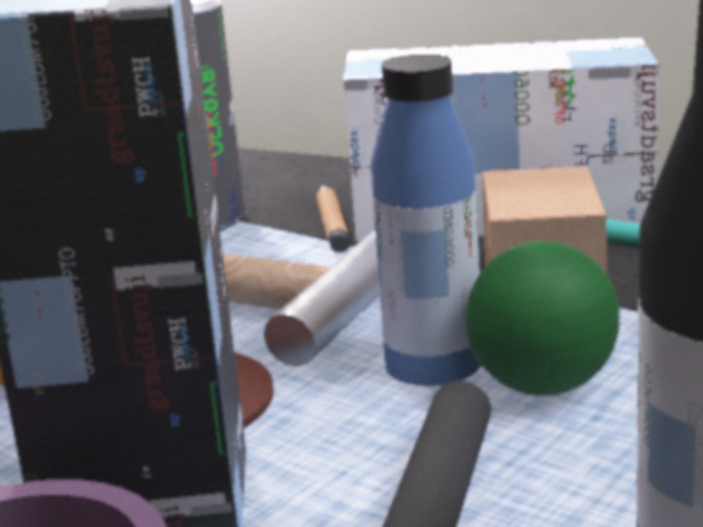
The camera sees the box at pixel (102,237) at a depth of 430 mm.
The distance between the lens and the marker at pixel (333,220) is 747 mm.
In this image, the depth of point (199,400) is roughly 454 mm.
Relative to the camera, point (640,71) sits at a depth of 697 mm.
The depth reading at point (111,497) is 431 mm.
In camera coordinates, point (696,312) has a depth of 348 mm.
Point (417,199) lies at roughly 547 mm from the camera.
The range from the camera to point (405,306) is 569 mm.
